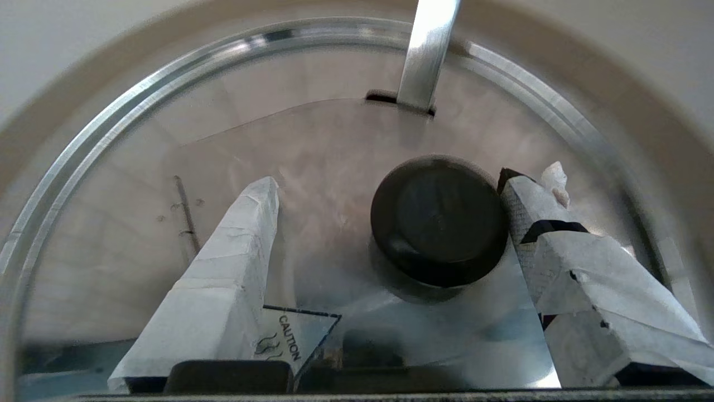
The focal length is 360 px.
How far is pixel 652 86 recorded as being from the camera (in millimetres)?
161

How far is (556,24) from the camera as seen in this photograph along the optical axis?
0.575 feet

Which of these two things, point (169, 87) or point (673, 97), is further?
point (673, 97)

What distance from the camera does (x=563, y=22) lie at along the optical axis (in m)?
0.176

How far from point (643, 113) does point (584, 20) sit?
56 millimetres

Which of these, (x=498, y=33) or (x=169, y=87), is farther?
(x=498, y=33)

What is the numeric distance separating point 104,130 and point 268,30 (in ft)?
0.242

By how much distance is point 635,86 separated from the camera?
0.163 metres

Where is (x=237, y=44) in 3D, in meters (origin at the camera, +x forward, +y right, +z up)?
(0.127, -0.043, 0.056)

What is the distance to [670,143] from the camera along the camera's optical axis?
0.151m

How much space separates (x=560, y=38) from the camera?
0.568 ft

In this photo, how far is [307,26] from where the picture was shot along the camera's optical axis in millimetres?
148

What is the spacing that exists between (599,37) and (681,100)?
46 mm

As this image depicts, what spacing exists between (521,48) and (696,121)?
0.262ft

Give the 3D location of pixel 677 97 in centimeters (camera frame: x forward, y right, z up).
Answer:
(15.8, 14.1, 4.6)

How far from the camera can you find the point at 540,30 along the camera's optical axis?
17.5 centimetres
